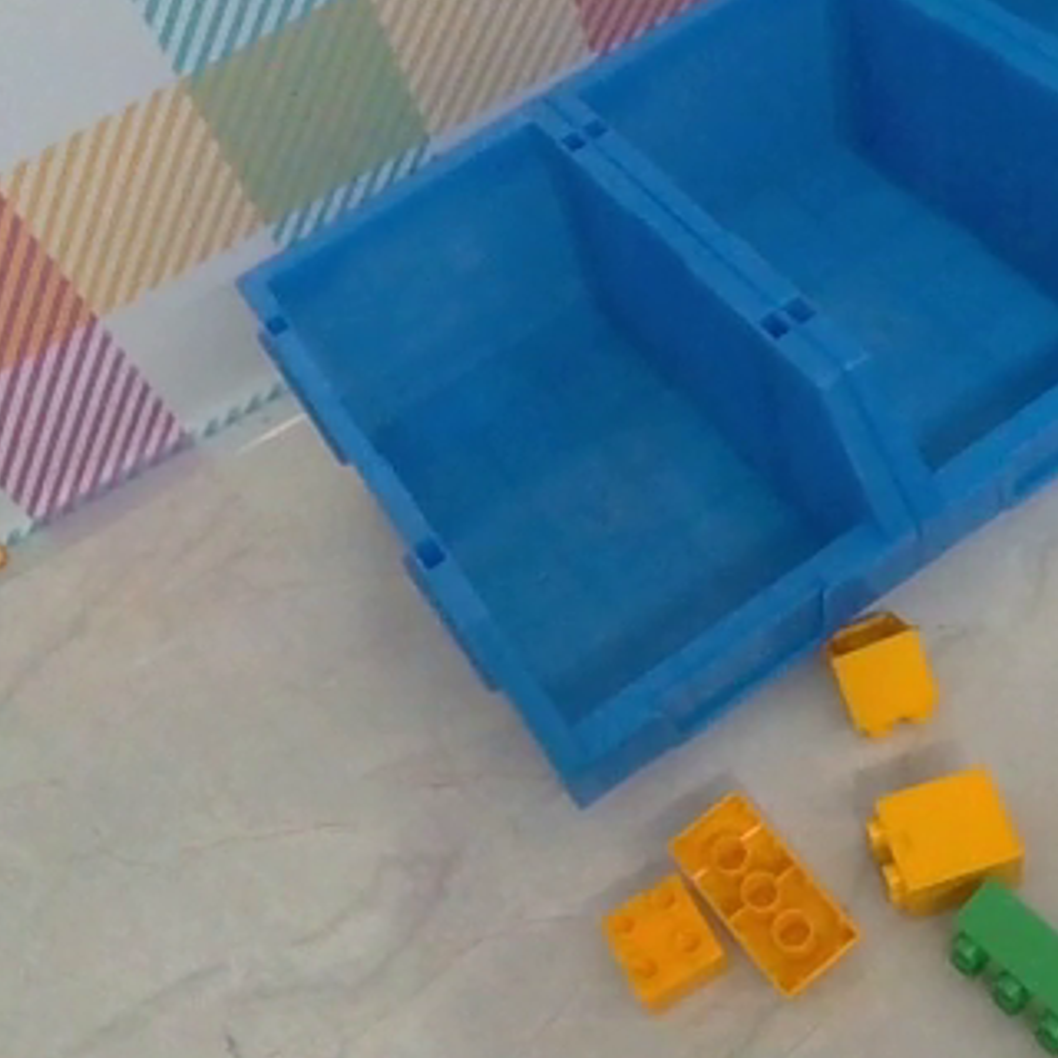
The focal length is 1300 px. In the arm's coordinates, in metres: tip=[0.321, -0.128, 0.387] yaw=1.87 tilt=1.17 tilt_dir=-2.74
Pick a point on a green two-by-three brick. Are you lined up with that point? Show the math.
Green two-by-three brick: pixel (1006, 943)
Where the gripper would land if lowered vertically: below the picture
Gap right in the picture ~ 0.060 m
Gap up in the picture ~ 0.097 m
Picture right, in the arm's axes = (cos(yaw), sin(yaw)) = (cos(1.87), sin(1.87)) = (-0.295, 0.956)
Picture up, in the arm's axes = (-sin(yaw), cos(yaw)) = (-0.956, -0.295)
Move = gap right * picture right + gap up * picture up = 0.060 * (-0.295, 0.956) + 0.097 * (-0.956, -0.295) = (-0.110, 0.029) m
Goal = tip + move = (0.321, -0.128) + (-0.110, 0.029) = (0.211, -0.099) m
Length of the move = sqrt((-0.110)**2 + 0.029**2) = 0.114 m
Lined up (within 0.02 m)? 0.114 >= 0.02, so no
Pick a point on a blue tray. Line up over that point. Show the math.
Blue tray: pixel (785, 295)
Where the gripper would land if lowered vertically: below the picture
Gap right in the picture ~ 0.025 m
Gap up in the picture ~ 0.293 m
Picture right, in the arm's axes = (cos(yaw), sin(yaw)) = (cos(1.87), sin(1.87)) = (-0.295, 0.956)
Picture up, in the arm's axes = (-sin(yaw), cos(yaw)) = (-0.956, -0.295)
Move = gap right * picture right + gap up * picture up = 0.025 * (-0.295, 0.956) + 0.293 * (-0.956, -0.295) = (-0.287, -0.063) m
Goal = tip + move = (0.321, -0.128) + (-0.287, -0.063) = (0.034, -0.191) m
Length of the move = sqrt((-0.287)**2 + (-0.063)**2) = 0.294 m
Lined up already (within 0.02 m)? 0.294 >= 0.02, so no
